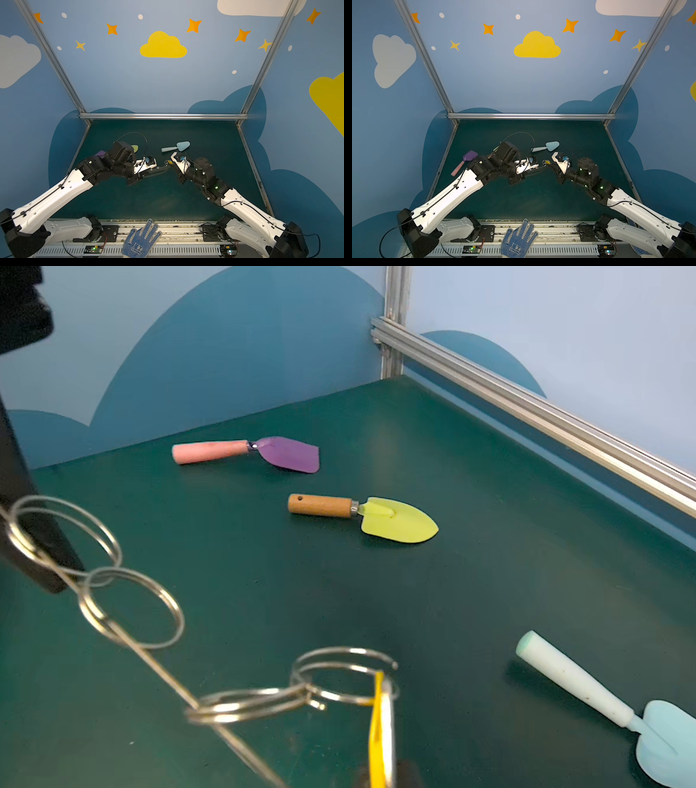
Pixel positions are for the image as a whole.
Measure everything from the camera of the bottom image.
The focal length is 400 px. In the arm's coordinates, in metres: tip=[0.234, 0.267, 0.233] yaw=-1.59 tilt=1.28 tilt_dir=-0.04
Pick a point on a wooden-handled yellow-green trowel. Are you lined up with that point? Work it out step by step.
Wooden-handled yellow-green trowel: at (395, 520)
Spot straight below the gripper: (377, 778)
Offset right in the image ≈ 0.036 m
Offset up in the image ≈ 0.347 m
Image right, in the arm's axes = (cos(yaw), sin(yaw)) = (cos(-1.59), sin(-1.59)) = (-0.019, -1.000)
Image up, in the arm's axes = (-sin(yaw), cos(yaw)) = (1.000, -0.019)
Move = offset right * image right + offset up * image up = 0.036 * (-0.019, -1.000) + 0.347 * (1.000, -0.019) = (0.346, -0.043) m
Target = tip + move = (0.234, 0.267) + (0.346, -0.043) = (0.580, 0.224) m
Distance to move = sqrt(0.346^2 + (-0.043)^2) = 0.349 m
Lined up (within 0.02 m)? 0.349 >= 0.02, so no
